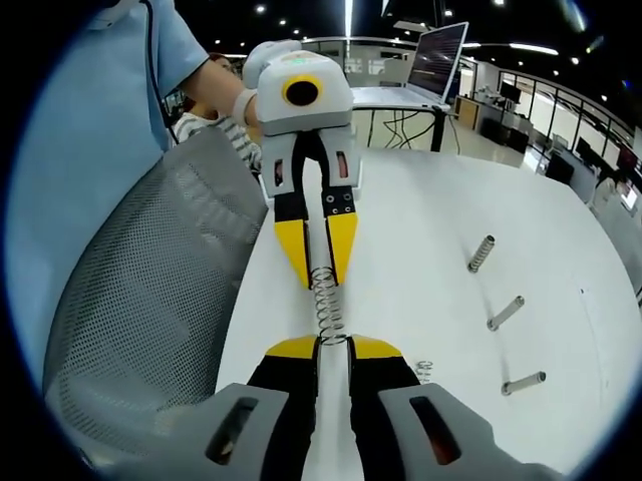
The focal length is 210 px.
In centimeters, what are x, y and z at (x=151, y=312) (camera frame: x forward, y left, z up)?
(15.1, 18.0, -6.8)

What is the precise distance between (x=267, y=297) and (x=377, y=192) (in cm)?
25.7

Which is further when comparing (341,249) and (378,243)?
(378,243)

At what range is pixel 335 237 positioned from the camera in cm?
14.1

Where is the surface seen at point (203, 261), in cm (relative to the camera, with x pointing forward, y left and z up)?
(23.3, 15.9, -2.0)

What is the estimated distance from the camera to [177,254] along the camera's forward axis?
200mm

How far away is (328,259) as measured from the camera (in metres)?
0.265

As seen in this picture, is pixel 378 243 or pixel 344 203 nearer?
pixel 344 203

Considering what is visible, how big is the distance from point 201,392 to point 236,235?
0.222m

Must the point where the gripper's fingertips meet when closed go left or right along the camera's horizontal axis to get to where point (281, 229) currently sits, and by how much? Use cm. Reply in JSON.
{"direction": "left", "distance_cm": 3.7}

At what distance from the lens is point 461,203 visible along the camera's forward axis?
337 mm

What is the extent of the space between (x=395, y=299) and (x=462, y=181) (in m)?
0.350

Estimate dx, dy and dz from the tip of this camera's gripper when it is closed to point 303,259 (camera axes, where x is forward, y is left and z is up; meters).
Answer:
(0.014, 0.021, 0.053)

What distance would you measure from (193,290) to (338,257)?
0.603 feet

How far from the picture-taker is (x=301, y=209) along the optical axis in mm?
146

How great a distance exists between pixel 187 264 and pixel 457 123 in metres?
5.435

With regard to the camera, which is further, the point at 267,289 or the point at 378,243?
the point at 378,243

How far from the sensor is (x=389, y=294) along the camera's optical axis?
0.226m

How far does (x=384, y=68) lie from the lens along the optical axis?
396.1 centimetres

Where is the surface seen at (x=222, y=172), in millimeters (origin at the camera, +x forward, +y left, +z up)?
(284, 165, 112)

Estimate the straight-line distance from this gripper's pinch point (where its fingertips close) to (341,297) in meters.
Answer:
0.102

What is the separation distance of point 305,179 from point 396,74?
229.30 inches

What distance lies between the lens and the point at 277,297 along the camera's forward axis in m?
0.231

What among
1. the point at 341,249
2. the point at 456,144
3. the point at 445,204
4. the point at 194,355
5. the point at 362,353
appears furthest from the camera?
the point at 456,144

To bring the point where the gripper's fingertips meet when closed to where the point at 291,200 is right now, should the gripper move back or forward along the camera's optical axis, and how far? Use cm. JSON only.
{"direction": "forward", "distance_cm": 2.2}

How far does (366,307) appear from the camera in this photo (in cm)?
21.7

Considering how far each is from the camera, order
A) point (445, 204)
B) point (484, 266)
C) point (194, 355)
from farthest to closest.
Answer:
point (445, 204)
point (484, 266)
point (194, 355)
